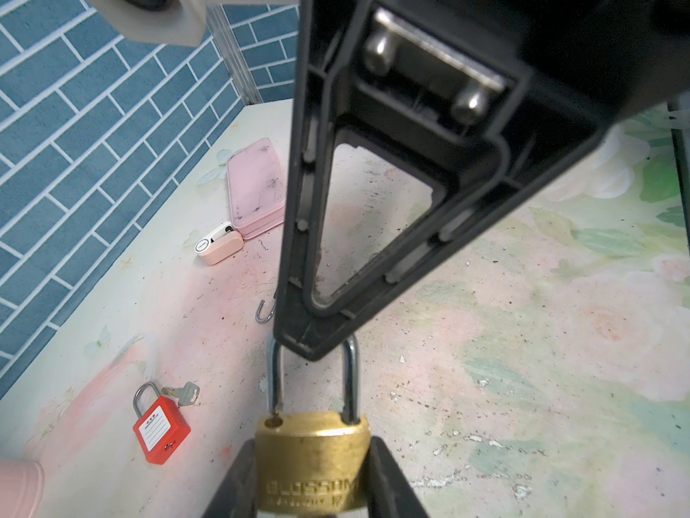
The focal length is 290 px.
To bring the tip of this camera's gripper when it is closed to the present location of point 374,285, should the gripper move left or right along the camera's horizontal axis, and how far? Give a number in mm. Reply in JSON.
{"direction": "right", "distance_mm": 19}

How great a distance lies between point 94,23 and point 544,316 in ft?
2.388

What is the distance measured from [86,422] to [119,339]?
0.335 ft

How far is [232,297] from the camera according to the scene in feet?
1.179

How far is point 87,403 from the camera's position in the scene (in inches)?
12.44

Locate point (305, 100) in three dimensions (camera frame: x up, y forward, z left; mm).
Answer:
(32, 66, 9)

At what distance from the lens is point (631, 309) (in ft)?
0.814

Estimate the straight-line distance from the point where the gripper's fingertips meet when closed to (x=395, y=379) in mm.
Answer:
178

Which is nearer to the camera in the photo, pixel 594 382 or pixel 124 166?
pixel 594 382

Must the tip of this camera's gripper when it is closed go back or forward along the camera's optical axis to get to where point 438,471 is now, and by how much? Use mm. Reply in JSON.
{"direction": "forward", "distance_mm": 119}

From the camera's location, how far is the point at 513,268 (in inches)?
11.43

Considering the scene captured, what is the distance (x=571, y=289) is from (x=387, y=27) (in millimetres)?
282

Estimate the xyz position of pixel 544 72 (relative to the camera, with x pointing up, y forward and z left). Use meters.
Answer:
(0.031, 0.060, -0.035)

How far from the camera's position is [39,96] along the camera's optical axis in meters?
0.401

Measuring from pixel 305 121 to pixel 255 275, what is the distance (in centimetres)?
32.7

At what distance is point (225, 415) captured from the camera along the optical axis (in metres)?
0.267

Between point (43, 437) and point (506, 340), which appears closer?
point (506, 340)

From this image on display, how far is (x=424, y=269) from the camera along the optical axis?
7.3cm

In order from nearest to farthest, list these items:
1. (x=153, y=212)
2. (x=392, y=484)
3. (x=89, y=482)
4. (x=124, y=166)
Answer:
(x=392, y=484)
(x=89, y=482)
(x=124, y=166)
(x=153, y=212)

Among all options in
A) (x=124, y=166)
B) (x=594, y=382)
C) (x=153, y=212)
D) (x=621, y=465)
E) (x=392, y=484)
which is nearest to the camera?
(x=392, y=484)

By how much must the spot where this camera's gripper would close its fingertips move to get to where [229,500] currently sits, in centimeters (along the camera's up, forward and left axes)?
(0.6, -2.8, 1.5)

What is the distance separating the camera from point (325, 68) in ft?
0.216

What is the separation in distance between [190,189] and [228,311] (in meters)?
0.325

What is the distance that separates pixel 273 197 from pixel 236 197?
7.1cm

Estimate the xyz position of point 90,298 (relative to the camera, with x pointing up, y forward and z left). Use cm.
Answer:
(-6.1, 44.0, 43.1)

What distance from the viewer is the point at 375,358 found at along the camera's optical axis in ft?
0.877

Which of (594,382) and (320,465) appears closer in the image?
(320,465)
